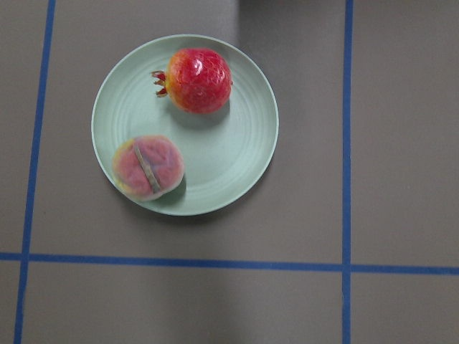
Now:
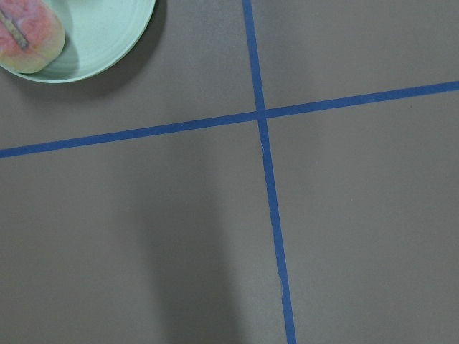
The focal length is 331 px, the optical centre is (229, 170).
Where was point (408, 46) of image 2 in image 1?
out of view
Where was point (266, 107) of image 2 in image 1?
[351, 262]
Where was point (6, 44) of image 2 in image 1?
[141, 186]
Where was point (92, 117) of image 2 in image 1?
[188, 242]
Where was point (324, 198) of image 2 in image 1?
out of view
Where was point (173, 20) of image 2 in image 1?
[277, 167]
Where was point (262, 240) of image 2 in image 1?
out of view
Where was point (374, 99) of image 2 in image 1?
[448, 272]
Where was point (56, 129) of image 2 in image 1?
[152, 247]
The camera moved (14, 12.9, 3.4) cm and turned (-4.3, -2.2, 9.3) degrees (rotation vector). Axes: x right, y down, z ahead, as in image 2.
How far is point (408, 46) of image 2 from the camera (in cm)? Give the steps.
In image 1: out of view, so can't triangulate
Depth by eye ≈ 37.0 cm
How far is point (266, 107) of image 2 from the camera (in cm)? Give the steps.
In image 1: (351, 262)
Lens distortion: small
With the camera's turn undone = (351, 262) rotated by (4.3, 2.2, -9.3) degrees = (375, 215)
Disparity in x = 375 − 266 = 109 px
Pixels from centre = 375 − 229 = 146 px
Depth = (focal length × move right − pixels from centre × move ahead) / disparity = (331 × 14 − 146 × 3.4) / 109 = (4634 − 496.4) / 109 = 4137.6 / 109 = 38.0 cm
